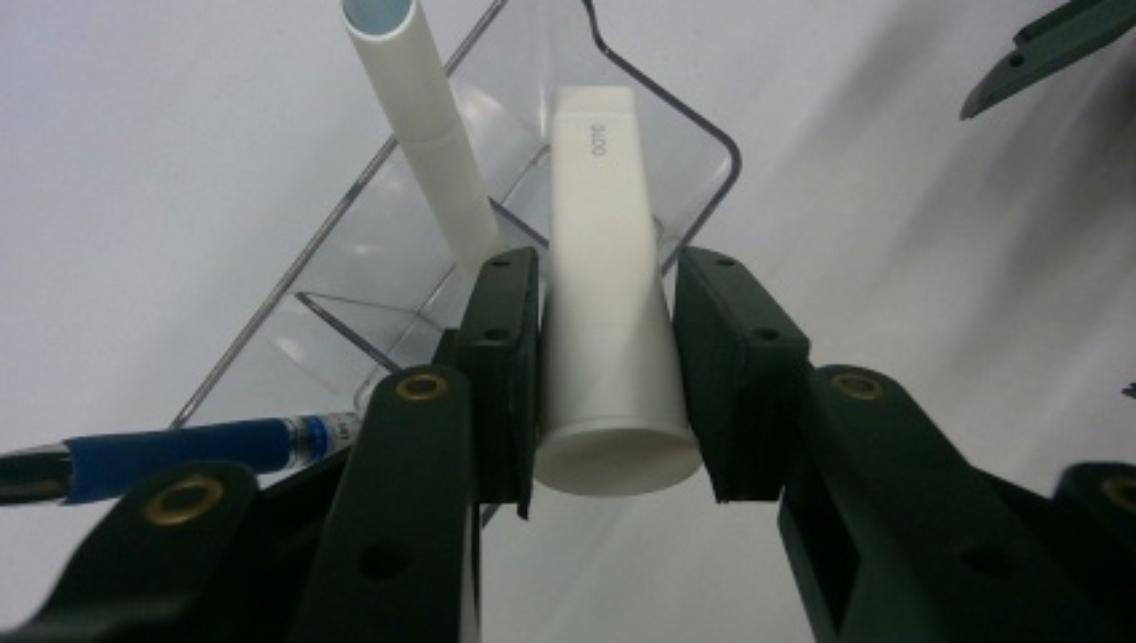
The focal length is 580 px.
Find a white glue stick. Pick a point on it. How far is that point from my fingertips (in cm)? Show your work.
Where the fingertips would meet: at (593, 296), depth ≈ 10.8 cm
White glue stick: at (411, 81), depth ≈ 9.4 cm
Ahead = object depth - fingertip depth = 9.4 - 10.8 = -1.4 cm
Right of the fingertips ≈ -3.0 cm
Down from the fingertips ≈ -3.4 cm
Distance = √(ahead² + right² + down²) = √((-1.4)² + (-3.0)² + (-3.4)²) = 4.7 cm
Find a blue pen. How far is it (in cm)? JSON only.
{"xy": [76, 472], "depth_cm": 9.2}
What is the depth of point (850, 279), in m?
0.220
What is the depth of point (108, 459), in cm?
9.6
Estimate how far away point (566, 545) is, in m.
0.214
